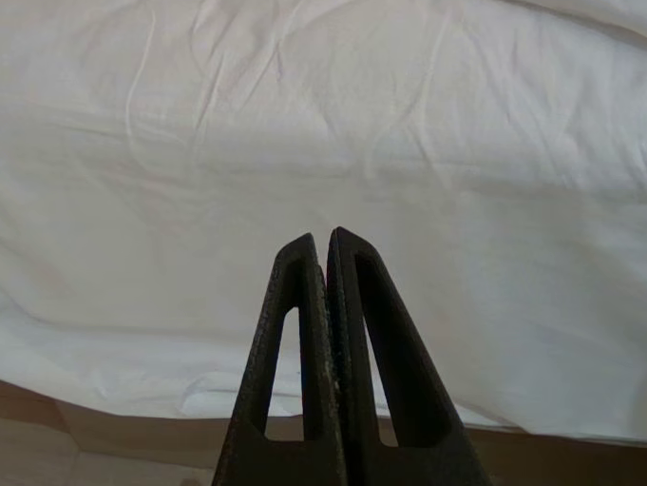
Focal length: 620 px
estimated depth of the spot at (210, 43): 420 mm
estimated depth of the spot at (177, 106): 397 mm
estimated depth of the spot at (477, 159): 387 mm
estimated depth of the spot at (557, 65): 406 mm
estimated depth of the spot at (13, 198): 434 mm
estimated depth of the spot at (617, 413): 481 mm
